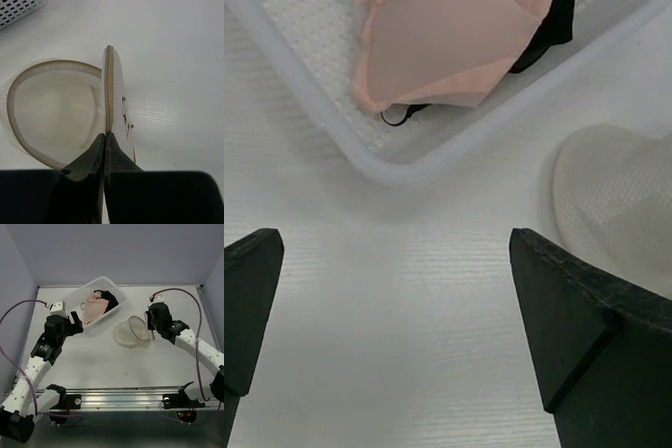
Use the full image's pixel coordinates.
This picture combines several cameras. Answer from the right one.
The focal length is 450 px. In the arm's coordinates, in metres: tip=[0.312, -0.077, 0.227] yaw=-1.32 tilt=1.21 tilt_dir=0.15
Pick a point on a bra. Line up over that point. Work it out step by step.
Bra: pixel (455, 20)
Going straight down, the gripper lands at: (337, 289)
Gap right in the image ≈ 0.077 m
Gap up in the image ≈ 0.204 m
Image right, in the arm's axes = (cos(yaw), sin(yaw)) = (cos(-1.32), sin(-1.32)) = (0.248, -0.969)
Image up, in the arm's axes = (-sin(yaw), cos(yaw)) = (0.969, 0.248)
Move = gap right × image right + gap up × image up = 0.077 × (0.248, -0.969) + 0.204 × (0.969, 0.248) = (0.217, -0.024) m
Target = tip + move = (0.312, -0.077) + (0.217, -0.024) = (0.529, -0.101) m
Length of the move = √(0.217² + (-0.024)²) = 0.218 m
Lined up before the move (within 0.02 m)? 0.218 ≥ 0.02, so no
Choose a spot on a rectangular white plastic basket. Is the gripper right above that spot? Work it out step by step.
Rectangular white plastic basket: pixel (633, 2)
Going straight down, the gripper lands at: (337, 289)
Gap right in the image ≈ 0.242 m
Gap up in the image ≈ 0.245 m
Image right, in the arm's axes = (cos(yaw), sin(yaw)) = (cos(-1.32), sin(-1.32)) = (0.248, -0.969)
Image up, in the arm's axes = (-sin(yaw), cos(yaw)) = (0.969, 0.248)
Move = gap right × image right + gap up × image up = 0.242 × (0.248, -0.969) + 0.245 × (0.969, 0.248) = (0.297, -0.174) m
Target = tip + move = (0.312, -0.077) + (0.297, -0.174) = (0.609, -0.251) m
Length of the move = √(0.297² + (-0.174)²) = 0.344 m
Lined up (within 0.02 m)? 0.344 ≥ 0.02, so no
